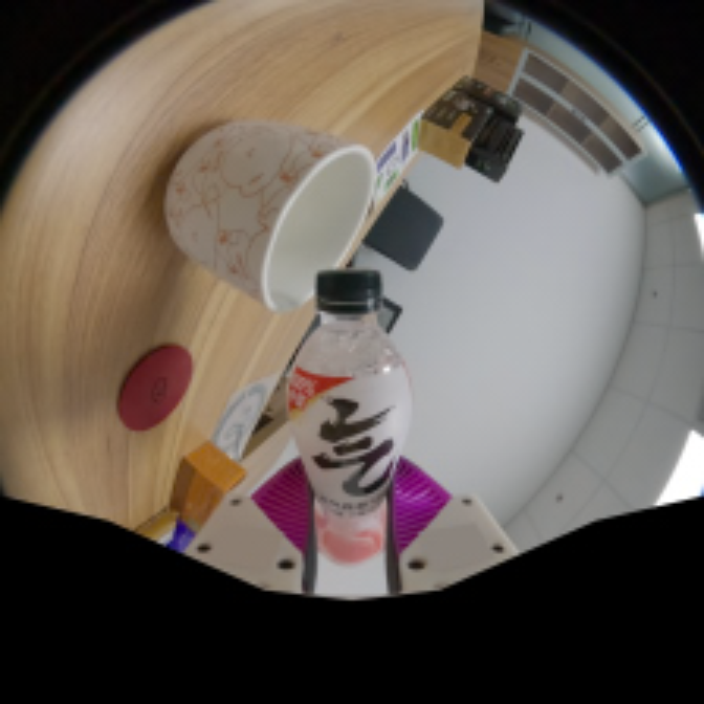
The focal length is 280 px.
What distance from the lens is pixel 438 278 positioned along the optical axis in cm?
152.3

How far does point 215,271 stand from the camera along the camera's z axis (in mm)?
107

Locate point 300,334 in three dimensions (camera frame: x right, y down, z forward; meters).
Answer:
(-0.098, -0.031, 0.510)

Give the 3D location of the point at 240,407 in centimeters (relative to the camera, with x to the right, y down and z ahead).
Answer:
(-18.3, 9.1, 41.7)

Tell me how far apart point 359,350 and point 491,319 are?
1658 mm

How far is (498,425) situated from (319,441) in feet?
6.009

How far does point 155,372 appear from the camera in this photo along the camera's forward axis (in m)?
0.172

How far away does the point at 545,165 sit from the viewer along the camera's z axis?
1.270 m

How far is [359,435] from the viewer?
91 millimetres

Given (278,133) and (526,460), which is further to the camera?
(526,460)

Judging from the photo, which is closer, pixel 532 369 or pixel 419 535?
pixel 419 535

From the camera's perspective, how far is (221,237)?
0.089 meters

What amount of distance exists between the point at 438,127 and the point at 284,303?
43.5cm

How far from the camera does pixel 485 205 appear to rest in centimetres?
141.6

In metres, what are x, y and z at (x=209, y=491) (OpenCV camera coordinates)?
(-0.188, 0.185, 0.289)

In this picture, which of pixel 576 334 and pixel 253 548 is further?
pixel 576 334

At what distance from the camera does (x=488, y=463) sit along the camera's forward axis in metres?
1.617

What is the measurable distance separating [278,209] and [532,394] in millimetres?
1920

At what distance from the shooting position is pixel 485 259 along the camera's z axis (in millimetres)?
1466

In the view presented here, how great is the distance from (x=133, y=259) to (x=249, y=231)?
0.089 meters

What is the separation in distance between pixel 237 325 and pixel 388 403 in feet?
0.751

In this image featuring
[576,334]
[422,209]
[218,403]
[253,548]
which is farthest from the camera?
[576,334]

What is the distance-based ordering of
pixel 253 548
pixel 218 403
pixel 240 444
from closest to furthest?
1. pixel 253 548
2. pixel 218 403
3. pixel 240 444
